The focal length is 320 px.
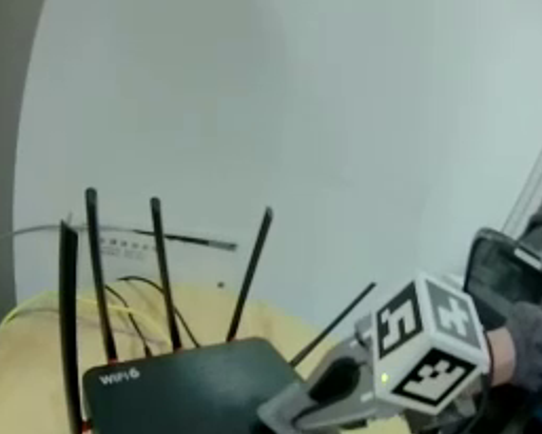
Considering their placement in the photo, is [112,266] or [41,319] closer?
[41,319]

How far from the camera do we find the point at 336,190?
708 mm

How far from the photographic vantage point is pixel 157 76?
1.565ft

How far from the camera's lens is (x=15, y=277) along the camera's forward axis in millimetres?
474

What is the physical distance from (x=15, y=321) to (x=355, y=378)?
427mm

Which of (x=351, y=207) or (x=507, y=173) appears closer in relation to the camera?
(x=351, y=207)

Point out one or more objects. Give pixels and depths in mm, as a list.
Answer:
- router [184,399]: 277 mm

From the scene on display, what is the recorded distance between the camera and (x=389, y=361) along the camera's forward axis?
200 millimetres

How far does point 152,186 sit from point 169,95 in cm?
14.8

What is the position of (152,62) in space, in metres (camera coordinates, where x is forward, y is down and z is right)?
(0.466, -0.238, -0.175)

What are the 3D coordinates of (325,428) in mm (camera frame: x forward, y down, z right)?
(252, 198, 51)

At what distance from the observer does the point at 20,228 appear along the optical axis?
1.494 ft

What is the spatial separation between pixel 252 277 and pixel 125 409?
0.686 feet

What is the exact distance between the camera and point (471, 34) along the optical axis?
2.334 feet

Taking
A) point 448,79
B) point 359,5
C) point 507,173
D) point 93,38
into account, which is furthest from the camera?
point 507,173

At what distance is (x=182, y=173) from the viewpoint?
547 mm

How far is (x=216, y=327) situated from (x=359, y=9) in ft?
2.071

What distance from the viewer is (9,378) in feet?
0.863
